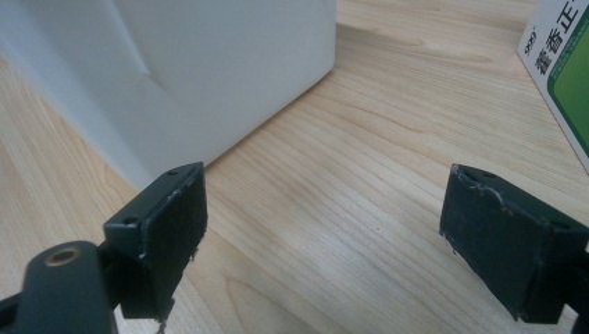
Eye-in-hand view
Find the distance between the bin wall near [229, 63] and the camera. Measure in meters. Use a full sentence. The z-distance from the camera to the bin wall near [229, 63] is 0.145 m.
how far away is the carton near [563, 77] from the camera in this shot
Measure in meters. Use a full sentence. The carton near [563, 77] lies at roughly 0.163 m from the camera.
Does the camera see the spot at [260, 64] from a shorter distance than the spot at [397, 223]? No
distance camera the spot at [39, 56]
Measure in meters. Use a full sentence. Relative to the camera, the spot at [39, 56] sits at a depth of 0.094 m.
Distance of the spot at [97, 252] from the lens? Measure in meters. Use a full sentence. The spot at [97, 252] appears at a camera distance of 0.061 m.
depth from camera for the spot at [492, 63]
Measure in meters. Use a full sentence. The spot at [492, 63] lies at roughly 0.211 m from the camera.
